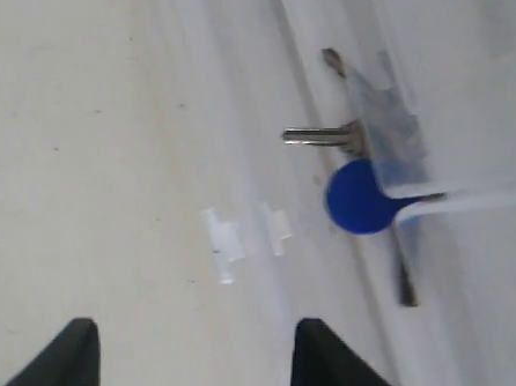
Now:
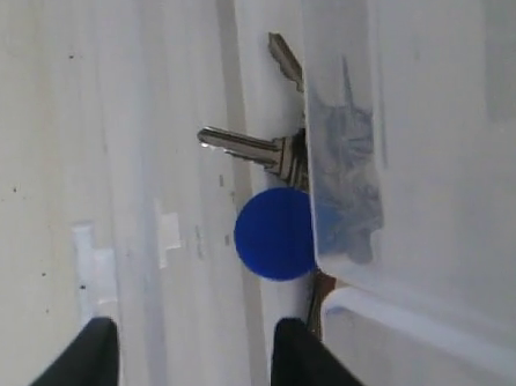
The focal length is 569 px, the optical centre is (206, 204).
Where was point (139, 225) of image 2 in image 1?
[253, 221]
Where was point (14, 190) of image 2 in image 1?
[155, 211]
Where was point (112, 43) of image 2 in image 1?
[204, 87]
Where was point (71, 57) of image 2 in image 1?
[181, 105]
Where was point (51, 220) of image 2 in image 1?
[186, 228]
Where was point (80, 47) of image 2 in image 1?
[181, 96]
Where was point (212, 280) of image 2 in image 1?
[323, 255]
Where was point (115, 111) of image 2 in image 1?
[216, 137]
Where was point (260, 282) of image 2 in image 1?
[366, 251]
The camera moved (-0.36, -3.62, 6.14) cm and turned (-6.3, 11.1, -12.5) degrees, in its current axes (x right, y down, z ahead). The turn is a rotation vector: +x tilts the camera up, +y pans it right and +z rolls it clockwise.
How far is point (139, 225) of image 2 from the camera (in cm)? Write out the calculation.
Same point in image 1: (253, 221)
Lens distortion: small
With the camera's turn undone = (253, 221) rotated by (6.3, -11.1, 12.5) degrees = (145, 156)
Disparity in y = 156 - 225 = -69 px
Pixels from centre = 156 - 204 = -48 px
Depth = (focal length * move down - pixels from centre * move ahead) / disparity = (569 * (-3.62) - (-48) * 6.14) / (-69) = (-2059.78 - (-294.72)) / (-69) = -1765.06 / (-69) = 25.6 cm
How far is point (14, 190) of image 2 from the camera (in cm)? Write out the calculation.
Same point in image 1: (155, 211)
Lens distortion: small
With the camera's turn undone = (155, 211) rotated by (6.3, -11.1, 12.5) degrees = (47, 124)
Disparity in y = 124 - 190 = -66 px
Pixels from centre = 124 - 204 = -80 px
Depth = (focal length * move down - pixels from centre * move ahead) / disparity = (569 * (-3.62) - (-80) * 6.14) / (-66) = (-2059.78 - (-491.2)) / (-66) = -1568.58 / (-66) = 23.8 cm
